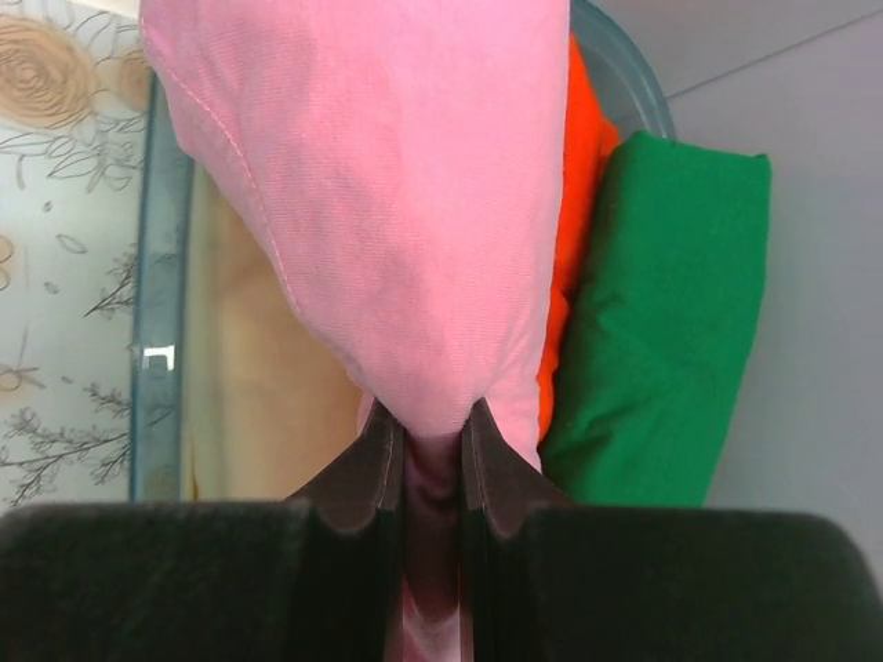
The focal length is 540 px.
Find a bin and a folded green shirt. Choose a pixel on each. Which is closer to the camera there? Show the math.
Bin: at (149, 275), depth ≈ 15.0 cm
Folded green shirt: at (668, 319), depth ≈ 23.0 cm
Depths: 15.0 < 23.0
Closer to the camera: bin
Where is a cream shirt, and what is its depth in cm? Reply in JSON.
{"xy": [264, 386], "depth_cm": 17.6}
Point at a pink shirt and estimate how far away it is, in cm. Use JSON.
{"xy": [400, 208], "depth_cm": 11.0}
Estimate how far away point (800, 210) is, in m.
0.263
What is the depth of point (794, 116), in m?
0.267
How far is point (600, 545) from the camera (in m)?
0.033
